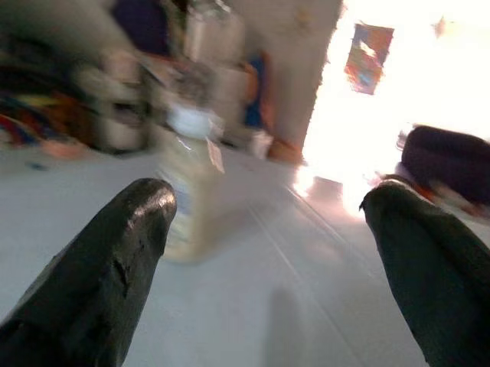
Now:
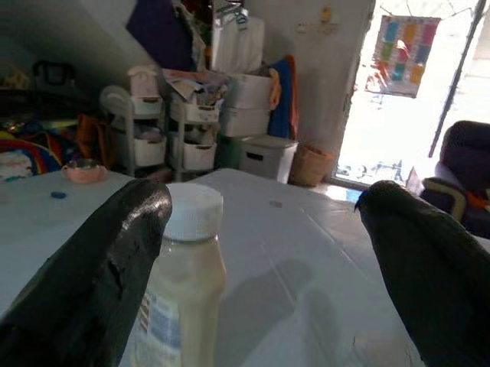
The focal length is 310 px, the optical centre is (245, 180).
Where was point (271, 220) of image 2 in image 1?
[246, 182]
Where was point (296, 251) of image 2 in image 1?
[267, 202]
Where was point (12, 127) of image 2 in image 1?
out of view
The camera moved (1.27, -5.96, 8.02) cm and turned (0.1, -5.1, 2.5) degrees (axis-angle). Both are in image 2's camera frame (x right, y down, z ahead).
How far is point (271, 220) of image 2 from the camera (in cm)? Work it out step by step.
Same point in image 1: (246, 182)
Lens distortion: small
Without the rotation = (246, 182) rotated by (-0.1, 5.1, -2.5) degrees = (274, 182)
Shift in y = 182 - 220 = -38 px
Pixels from centre = 182 - 180 = 2 px
Depth = (focal length * move down - pixels from centre * move ahead) / shift = (310 * (-5.96) - 2 * 8.02) / (-38) = (-1847.6 - 16.04) / (-38) = -1863.64 / (-38) = 49.0 cm
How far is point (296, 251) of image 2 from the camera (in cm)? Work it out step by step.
Same point in image 1: (267, 202)
Lens distortion: small
Without the rotation = (267, 202) rotated by (-0.1, 5.1, -2.5) degrees = (296, 201)
Shift in y = 201 - 251 = -50 px
Pixels from centre = 201 - 180 = 21 px
Depth = (focal length * move down - pixels from centre * move ahead) / shift = (310 * (-5.96) - 21 * 8.02) / (-50) = (-1847.6 - 168.42) / (-50) = -2016.02 / (-50) = 40.3 cm
